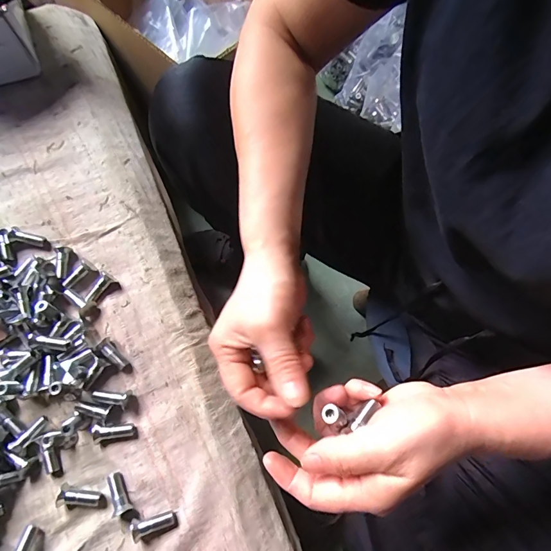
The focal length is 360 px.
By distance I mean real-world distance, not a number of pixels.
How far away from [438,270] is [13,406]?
0.43 m

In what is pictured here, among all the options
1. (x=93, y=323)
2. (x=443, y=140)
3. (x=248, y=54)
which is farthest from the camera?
(x=93, y=323)

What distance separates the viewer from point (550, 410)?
0.22m

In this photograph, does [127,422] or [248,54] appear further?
[127,422]

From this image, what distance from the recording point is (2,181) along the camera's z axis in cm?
43.9

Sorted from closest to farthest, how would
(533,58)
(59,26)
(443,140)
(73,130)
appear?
(533,58) < (443,140) < (73,130) < (59,26)

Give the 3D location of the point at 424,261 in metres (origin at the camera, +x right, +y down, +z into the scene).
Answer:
(0.142, -0.014, 0.348)

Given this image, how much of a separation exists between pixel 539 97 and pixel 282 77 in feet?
0.59

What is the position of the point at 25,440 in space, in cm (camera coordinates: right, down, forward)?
(-23.6, 15.6, 34.3)

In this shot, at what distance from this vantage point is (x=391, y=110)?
718 millimetres

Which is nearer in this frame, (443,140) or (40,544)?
(443,140)

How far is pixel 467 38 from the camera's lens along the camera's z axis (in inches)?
7.45

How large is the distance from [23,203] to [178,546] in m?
0.40

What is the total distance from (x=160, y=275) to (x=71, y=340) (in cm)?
11.0

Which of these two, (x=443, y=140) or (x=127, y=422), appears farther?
(x=127, y=422)

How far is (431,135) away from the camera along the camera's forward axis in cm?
22.8

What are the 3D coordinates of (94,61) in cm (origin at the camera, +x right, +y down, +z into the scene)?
(-25.4, -30.1, 51.0)

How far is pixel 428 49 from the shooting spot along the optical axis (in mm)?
219

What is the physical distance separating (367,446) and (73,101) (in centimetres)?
51.7

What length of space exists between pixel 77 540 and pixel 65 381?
140 mm

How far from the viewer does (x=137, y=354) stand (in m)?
0.37

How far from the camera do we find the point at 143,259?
41.1 cm

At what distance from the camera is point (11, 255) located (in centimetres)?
40.7
